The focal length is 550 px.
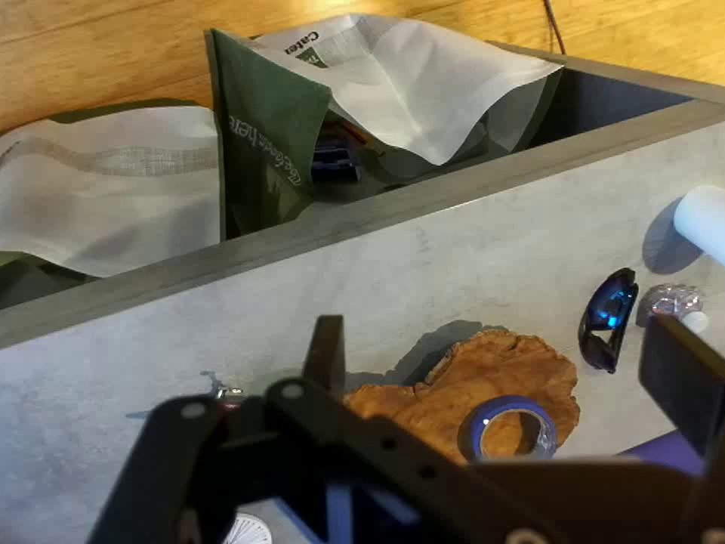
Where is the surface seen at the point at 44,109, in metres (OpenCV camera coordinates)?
(-0.612, -0.312, 1.102)

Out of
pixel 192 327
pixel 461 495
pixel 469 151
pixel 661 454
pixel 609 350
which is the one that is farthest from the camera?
pixel 469 151

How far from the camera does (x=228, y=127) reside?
3.508ft

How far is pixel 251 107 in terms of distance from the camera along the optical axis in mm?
965

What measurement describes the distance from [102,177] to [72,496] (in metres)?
0.538

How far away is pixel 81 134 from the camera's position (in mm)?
1016

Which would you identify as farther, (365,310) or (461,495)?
(365,310)

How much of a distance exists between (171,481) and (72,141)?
105.3cm

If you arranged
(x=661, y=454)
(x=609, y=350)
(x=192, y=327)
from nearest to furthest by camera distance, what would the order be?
1. (x=192, y=327)
2. (x=609, y=350)
3. (x=661, y=454)

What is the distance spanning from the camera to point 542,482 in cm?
9.0

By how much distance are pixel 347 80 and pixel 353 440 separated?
3.236 ft

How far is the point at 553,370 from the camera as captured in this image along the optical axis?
0.593m

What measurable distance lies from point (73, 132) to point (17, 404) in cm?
66.5

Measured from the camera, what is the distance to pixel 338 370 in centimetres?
14.0

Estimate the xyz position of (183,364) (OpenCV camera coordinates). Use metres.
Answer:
(-0.167, 0.087, 0.529)

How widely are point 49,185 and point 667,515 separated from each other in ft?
3.121

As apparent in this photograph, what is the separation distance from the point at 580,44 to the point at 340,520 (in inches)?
57.94

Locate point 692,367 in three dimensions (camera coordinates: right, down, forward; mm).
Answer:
(79, 23, 129)

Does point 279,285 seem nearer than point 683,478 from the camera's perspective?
No

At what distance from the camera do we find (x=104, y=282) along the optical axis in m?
0.546

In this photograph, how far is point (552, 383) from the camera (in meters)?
0.604

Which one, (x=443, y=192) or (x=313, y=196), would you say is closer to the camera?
(x=443, y=192)

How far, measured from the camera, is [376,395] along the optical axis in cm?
57.8
